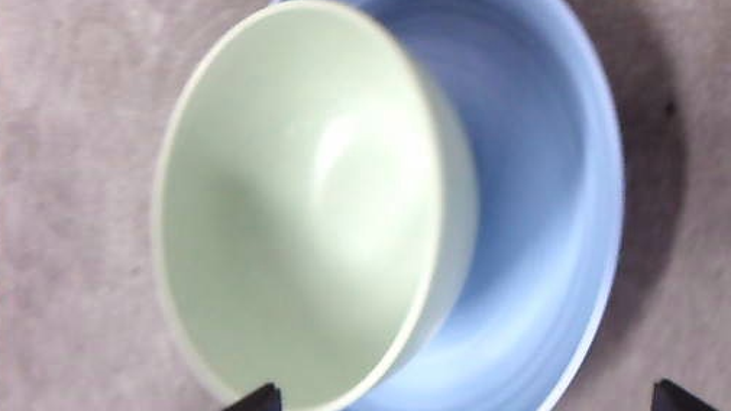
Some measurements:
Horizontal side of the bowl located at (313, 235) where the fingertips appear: right
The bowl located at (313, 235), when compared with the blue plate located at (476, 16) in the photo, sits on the left.
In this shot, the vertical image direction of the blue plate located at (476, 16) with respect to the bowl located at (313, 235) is up.
